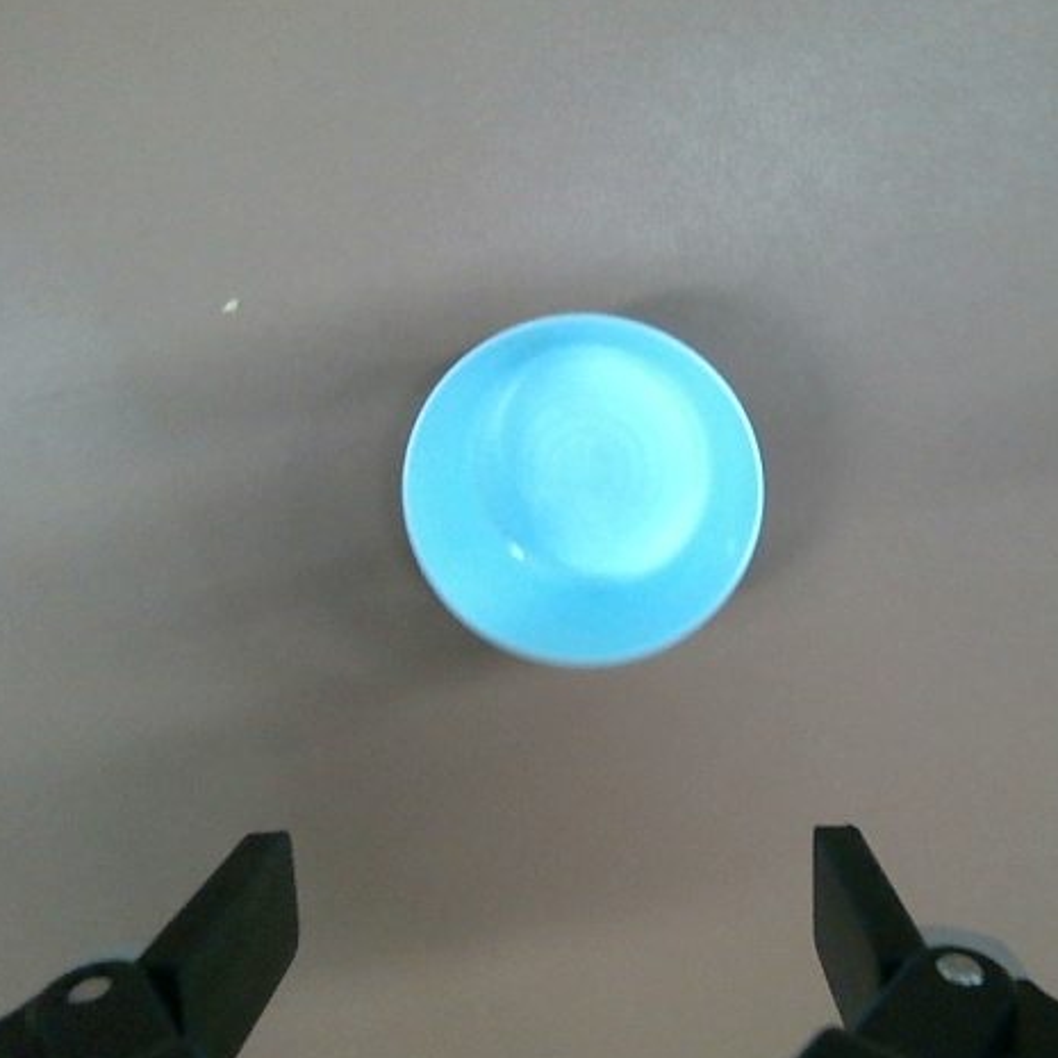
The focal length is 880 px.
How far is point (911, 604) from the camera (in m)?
0.349
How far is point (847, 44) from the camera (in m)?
0.295
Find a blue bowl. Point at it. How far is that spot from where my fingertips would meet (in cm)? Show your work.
Where the fingertips would meet: at (555, 845), depth ≈ 16.4 cm
Blue bowl: at (583, 488), depth ≈ 33.9 cm
Forward = object depth - fingertip depth = 33.9 - 16.4 = 17.5 cm
Right of the fingertips ≈ -0.1 cm
Down from the fingertips ≈ -7.4 cm
Straight-line distance = √(forward² + right² + down²) = √(17.5² + (-0.1)² + (-7.4)²) = 19.0 cm
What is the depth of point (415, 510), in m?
0.304
